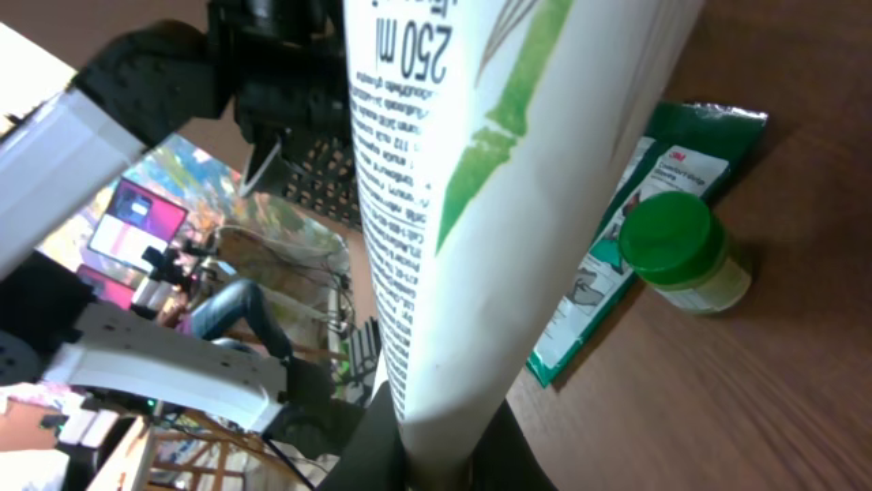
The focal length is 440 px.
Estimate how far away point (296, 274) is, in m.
2.64
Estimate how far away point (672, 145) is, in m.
0.43
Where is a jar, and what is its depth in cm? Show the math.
Pixel: (679, 251)
Endpoints: (639, 203), (731, 306)
Apparent size = √((731 - 639)² + (306 - 203)²) = 138 px
Actual size ≈ 10.2 cm
Depth = focal length × actual size / apparent size = 440 × 10.2 / 138 = 32.5 cm
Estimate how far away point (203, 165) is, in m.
2.40
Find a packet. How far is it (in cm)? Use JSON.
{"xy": [698, 141], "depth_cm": 41.1}
